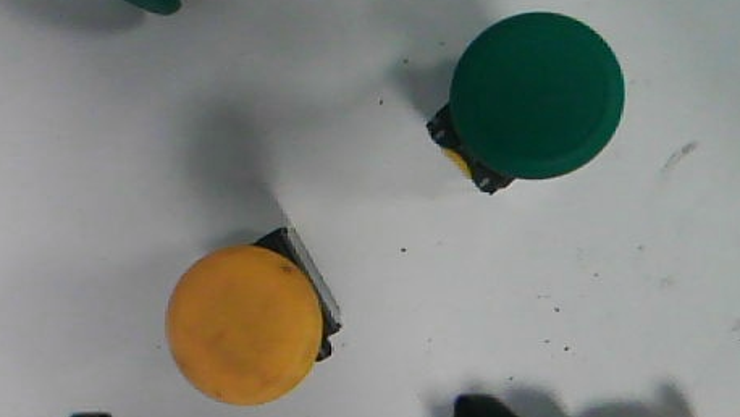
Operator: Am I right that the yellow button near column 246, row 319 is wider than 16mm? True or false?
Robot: True.
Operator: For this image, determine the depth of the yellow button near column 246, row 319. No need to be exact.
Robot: 189mm.
